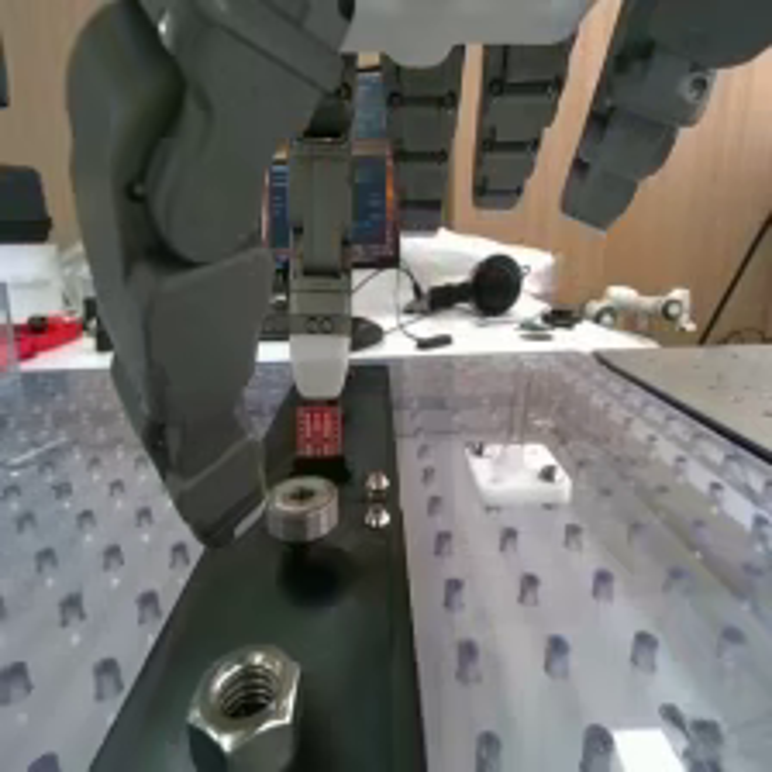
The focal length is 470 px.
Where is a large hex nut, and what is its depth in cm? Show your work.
Position in the image: (232, 725)
Edges: (191, 709), (298, 709)
Span in pixels = 298 - 191 = 107 px
Actual span ≈ 1.9 cm
Depth = focal length × actual span / span in pixels = 470 × 1.9 / 107 = 8.3 cm
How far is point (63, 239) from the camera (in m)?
2.597
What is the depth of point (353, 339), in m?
0.740
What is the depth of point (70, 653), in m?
0.130
